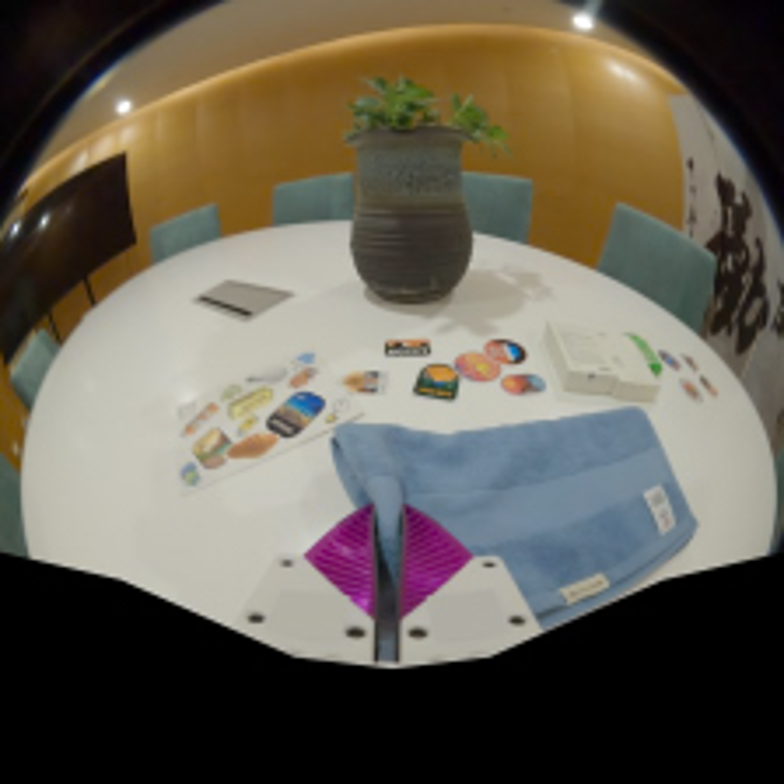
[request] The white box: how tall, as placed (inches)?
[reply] 1.2
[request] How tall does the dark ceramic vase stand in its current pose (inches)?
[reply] 10.8
